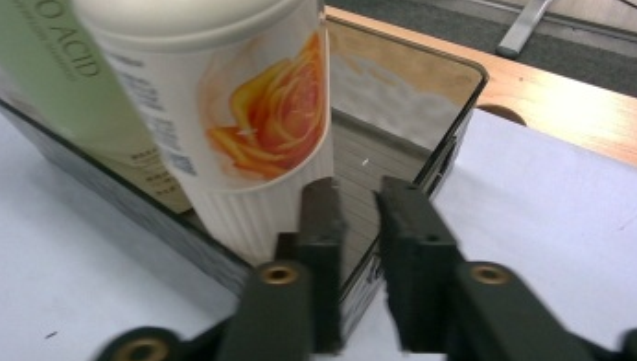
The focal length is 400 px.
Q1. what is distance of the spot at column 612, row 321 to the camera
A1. roughly 19.9 centimeters

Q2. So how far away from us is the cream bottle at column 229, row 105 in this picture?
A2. roughly 10.0 centimeters

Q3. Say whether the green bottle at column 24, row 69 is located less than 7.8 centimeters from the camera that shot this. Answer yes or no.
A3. no

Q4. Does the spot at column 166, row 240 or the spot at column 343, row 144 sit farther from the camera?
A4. the spot at column 343, row 144

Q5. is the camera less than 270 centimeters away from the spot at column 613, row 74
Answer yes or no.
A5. yes

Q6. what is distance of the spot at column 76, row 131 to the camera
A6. roughly 18.6 centimeters

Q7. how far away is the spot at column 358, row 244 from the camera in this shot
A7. roughly 23.4 centimeters

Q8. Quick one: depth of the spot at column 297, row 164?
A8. roughly 11.3 centimeters

